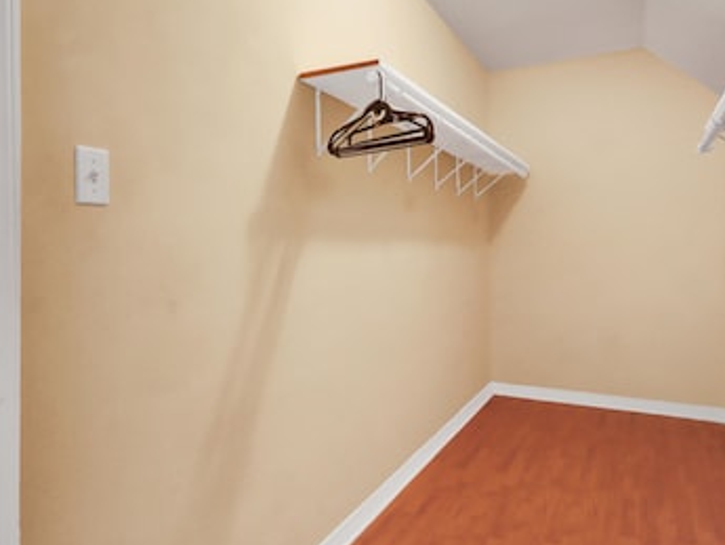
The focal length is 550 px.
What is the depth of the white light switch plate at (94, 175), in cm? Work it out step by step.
Endpoints: (92, 146), (92, 205)
True span ≈ 12.4 cm
Apparent span = 205 - 146 = 59 px
Depth = focal length · true span / apparent span = 550 · 12.4 / 59 = 115.6 cm
